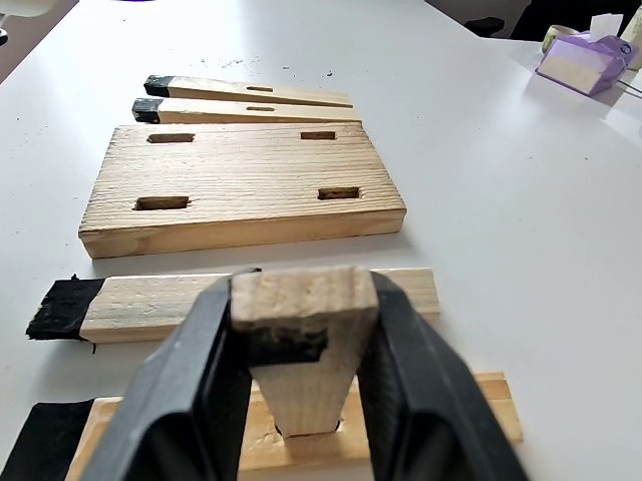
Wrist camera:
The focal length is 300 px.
* **viewer distance to the surface at [163, 221] (centimeters):** 18.7
* **depth reading for the short crossbar seen at [302, 312] (centimeters):** 6.3
* **depth reading for the surface at [90, 335] (centimeters):** 14.9
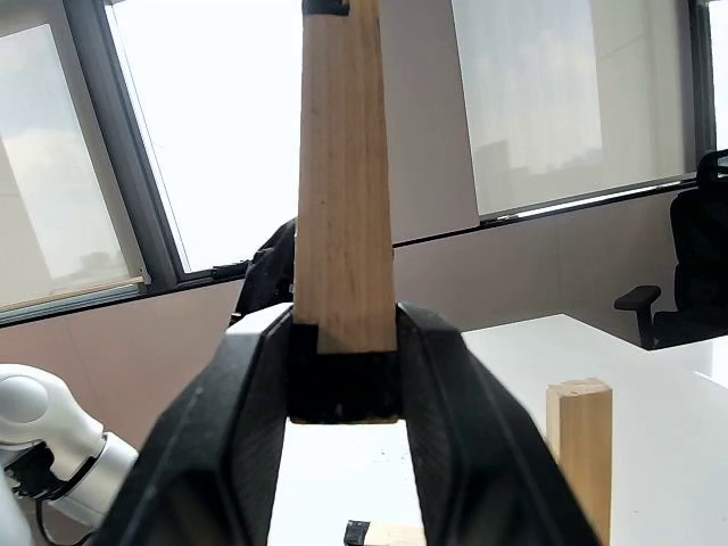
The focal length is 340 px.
* **viewer distance to the wooden leg seen at [342, 170] (centimeters):** 10.3
* **depth reading for the surface at [65, 469] (centimeters):** 30.0
* **depth reading for the surface at [115, 44] (centimeters):** 138.8
